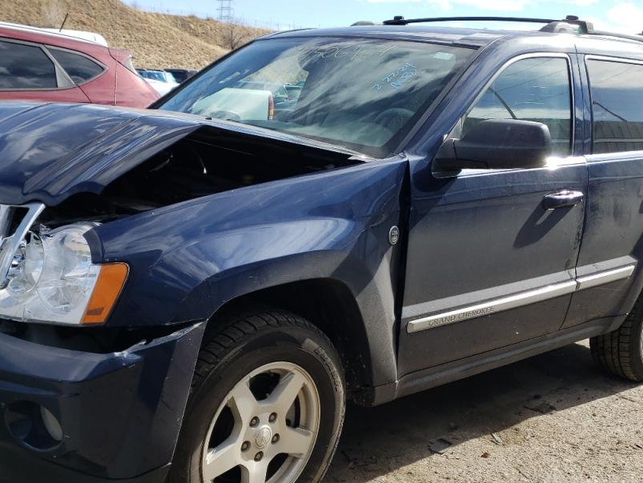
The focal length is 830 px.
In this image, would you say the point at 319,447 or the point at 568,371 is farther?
the point at 568,371

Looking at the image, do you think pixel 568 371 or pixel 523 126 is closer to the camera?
pixel 523 126

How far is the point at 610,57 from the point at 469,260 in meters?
1.64

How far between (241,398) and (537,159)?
4.88ft

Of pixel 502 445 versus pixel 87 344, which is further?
pixel 502 445

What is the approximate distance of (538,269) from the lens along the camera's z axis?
149 inches

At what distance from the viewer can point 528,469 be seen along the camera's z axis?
3737 mm

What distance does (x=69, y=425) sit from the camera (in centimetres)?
226

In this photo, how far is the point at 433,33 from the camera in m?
3.93

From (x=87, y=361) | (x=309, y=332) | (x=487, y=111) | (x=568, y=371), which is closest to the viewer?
(x=87, y=361)

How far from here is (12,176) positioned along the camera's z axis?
8.57ft

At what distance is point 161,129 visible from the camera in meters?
2.75

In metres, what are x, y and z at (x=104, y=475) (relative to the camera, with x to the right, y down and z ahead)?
(-0.62, 0.67, 2.34)

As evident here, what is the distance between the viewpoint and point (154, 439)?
7.88 ft

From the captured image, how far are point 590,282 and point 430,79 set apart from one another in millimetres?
1359

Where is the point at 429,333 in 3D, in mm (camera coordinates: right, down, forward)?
(430, 370, 3333)

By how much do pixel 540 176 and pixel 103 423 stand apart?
89.4 inches

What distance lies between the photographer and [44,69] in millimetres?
6723

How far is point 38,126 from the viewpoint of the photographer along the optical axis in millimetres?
2914

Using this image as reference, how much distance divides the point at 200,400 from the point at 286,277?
0.49 metres

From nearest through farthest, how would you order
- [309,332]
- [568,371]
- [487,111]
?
1. [309,332]
2. [487,111]
3. [568,371]

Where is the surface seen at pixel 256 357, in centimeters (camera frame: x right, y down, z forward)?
(-21, 38, 267)

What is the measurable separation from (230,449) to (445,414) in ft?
5.92
